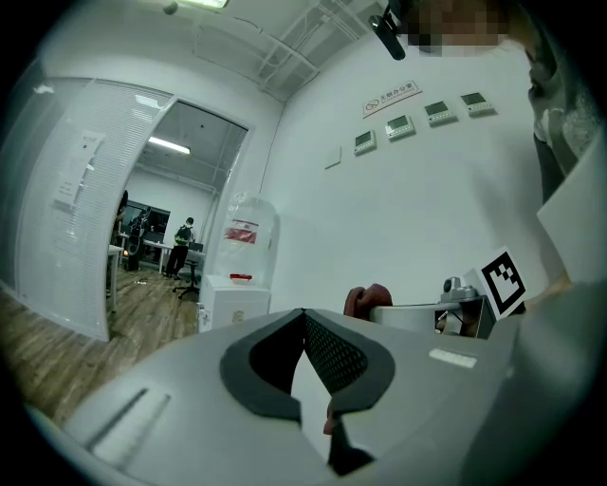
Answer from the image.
**Compute the norm of the vector from the spot at pixel 232,118 to the dispenser @ 232,300. (in inches) No need to be exact.**
69 inches

**Camera distance of the dispenser @ 232,300? (in inches) No need to be exact.**
22 inches

**What's the z-distance of the spot at pixel 307,367 from the camera? (in inches) No need to be exact.**
16 inches

**Compare the depth of the spot at pixel 282,140 and the spot at pixel 315,134; which is closer to the camera?**
the spot at pixel 315,134

